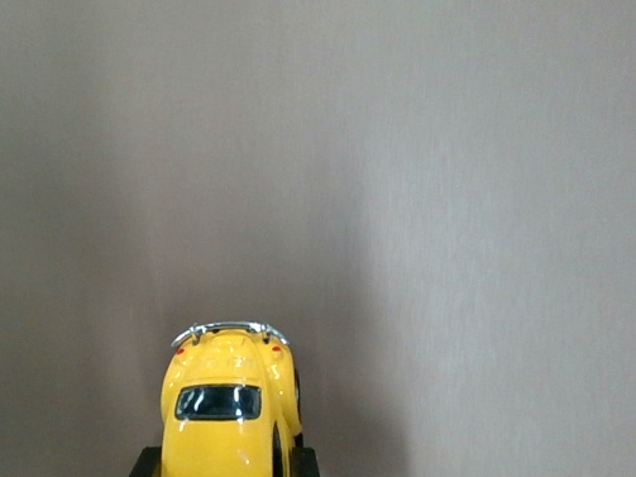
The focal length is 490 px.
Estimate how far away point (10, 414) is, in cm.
18.8
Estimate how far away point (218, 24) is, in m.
0.178
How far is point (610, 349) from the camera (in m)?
0.157
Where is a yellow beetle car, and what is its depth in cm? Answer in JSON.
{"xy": [230, 391], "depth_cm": 14.0}
